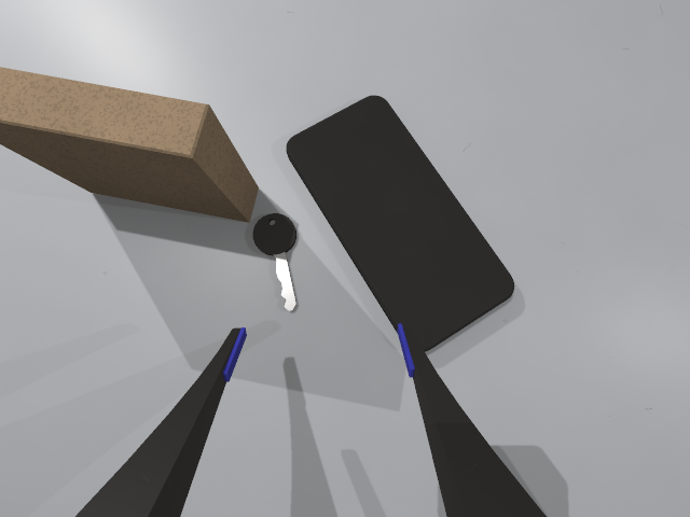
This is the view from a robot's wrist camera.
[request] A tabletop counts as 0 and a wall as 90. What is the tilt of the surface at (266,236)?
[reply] 0 deg
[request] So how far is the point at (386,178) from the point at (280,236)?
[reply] 6.9cm
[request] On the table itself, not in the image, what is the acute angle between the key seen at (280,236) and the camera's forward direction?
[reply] 8 deg
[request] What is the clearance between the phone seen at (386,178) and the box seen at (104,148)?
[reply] 2.4cm
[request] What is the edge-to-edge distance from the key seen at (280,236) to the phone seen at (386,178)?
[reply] 1.8cm
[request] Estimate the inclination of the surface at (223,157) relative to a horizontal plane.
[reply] 90 deg
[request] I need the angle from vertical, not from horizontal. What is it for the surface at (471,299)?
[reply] 90 deg
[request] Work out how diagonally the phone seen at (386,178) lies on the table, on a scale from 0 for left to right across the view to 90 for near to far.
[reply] 59 deg
